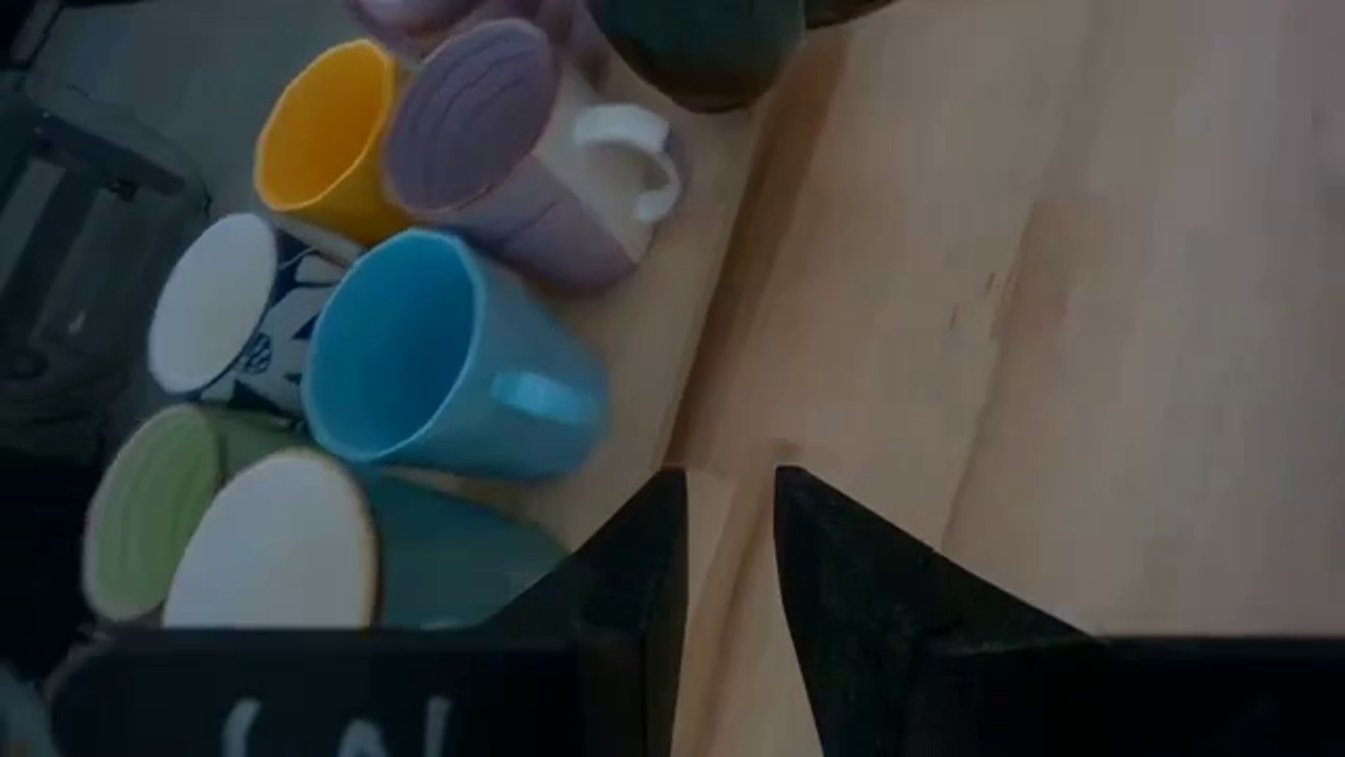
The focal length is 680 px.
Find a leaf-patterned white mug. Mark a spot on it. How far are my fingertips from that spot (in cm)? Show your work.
Where the fingertips would meet: at (741, 503), depth ≈ 11.0 cm
Leaf-patterned white mug: at (249, 284), depth ≈ 27.1 cm
Forward = object depth - fingertip depth = 27.1 - 11.0 = 16.1 cm
Right of the fingertips ≈ -18.3 cm
Down from the fingertips ≈ -5.9 cm
Total distance = sqrt(forward^2 + right^2 + down^2) = sqrt(16.1^2 + (-18.3)^2 + (-5.9)^2) = 25.1 cm
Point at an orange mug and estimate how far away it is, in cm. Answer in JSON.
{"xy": [320, 144], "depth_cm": 32.5}
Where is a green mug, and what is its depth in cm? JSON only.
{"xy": [194, 444], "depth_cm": 25.4}
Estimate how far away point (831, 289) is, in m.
0.331
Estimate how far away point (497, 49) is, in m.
0.264
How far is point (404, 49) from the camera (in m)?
0.324
